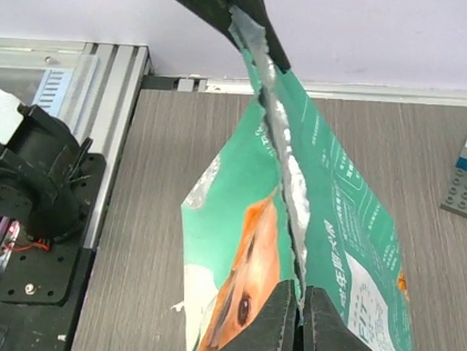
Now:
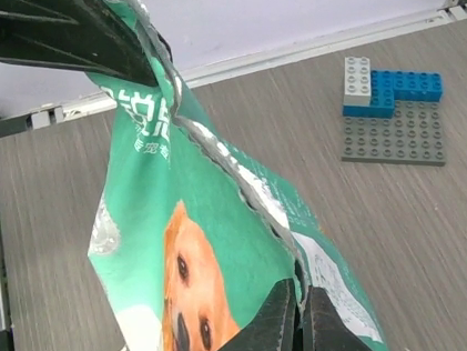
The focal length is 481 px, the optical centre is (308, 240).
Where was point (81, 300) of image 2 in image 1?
[162, 247]
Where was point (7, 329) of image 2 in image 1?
[93, 248]
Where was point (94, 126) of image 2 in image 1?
[228, 103]
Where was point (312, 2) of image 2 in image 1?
[462, 56]
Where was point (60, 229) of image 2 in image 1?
[167, 181]
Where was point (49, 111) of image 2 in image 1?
[195, 80]
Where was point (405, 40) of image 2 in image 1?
out of view
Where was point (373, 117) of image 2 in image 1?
out of view
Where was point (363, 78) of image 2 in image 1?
out of view
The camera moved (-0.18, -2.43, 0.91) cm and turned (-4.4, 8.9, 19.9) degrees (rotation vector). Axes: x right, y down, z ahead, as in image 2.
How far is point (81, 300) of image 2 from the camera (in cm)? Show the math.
Same point in image 1: (162, 247)
Lens distortion: small
Corrected for the turn = (162, 247) rotated by (4.4, -8.9, -19.9) degrees = (83, 276)
Parallax in y = 276 - 300 = -24 px
Pixels from centre = 276 - 240 = 36 px
Depth = (focal length · move down - pixels from centre · move ahead) / parallax = (481 · (-2.43) - 36 · 0.91) / (-24) = (-1168.83 - 32.76) / (-24) = -1201.59 / (-24) = 50.1 cm
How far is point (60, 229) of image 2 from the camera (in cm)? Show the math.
Same point in image 1: (167, 181)
Lens distortion: small
Corrected for the turn = (167, 181) rotated by (4.4, -8.9, -19.9) degrees = (62, 208)
Parallax in y = 208 - 229 = -21 px
Pixels from centre = 208 - 240 = -32 px
Depth = (focal length · move down - pixels from centre · move ahead) / parallax = (481 · (-2.43) - (-32) · 0.91) / (-21) = (-1168.83 - (-29.12)) / (-21) = -1139.71 / (-21) = 54.3 cm
